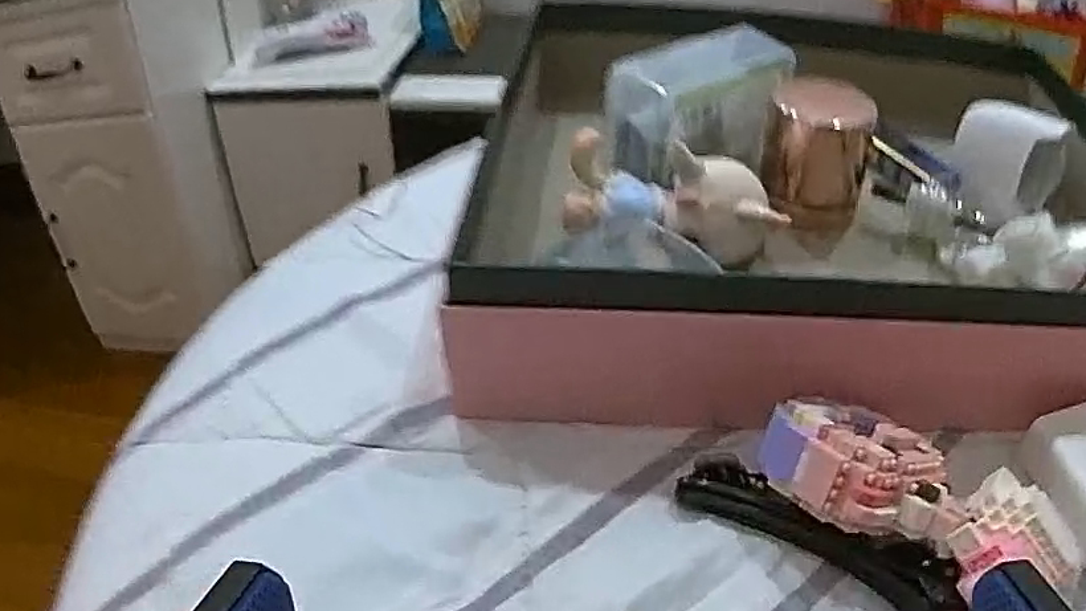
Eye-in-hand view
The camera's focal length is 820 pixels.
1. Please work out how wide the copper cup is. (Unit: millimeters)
43 mm
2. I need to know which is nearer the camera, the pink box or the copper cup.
The pink box
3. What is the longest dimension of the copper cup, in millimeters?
71 mm
